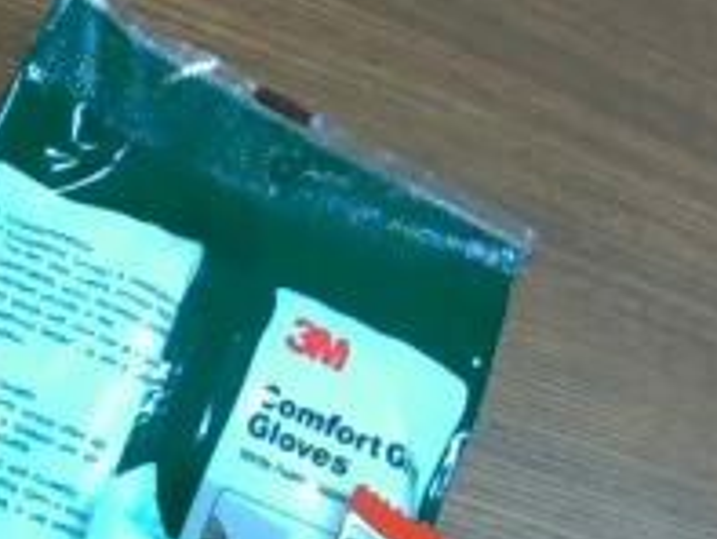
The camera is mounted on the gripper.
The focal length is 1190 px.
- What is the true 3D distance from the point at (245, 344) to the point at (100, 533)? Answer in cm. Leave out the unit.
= 5.6
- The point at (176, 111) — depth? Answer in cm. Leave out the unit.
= 26.7
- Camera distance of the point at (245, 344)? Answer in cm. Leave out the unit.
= 26.6
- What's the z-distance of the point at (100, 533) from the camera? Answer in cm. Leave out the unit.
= 23.2
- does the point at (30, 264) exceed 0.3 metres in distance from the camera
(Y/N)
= N
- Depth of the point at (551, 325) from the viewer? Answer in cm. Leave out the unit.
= 33.5
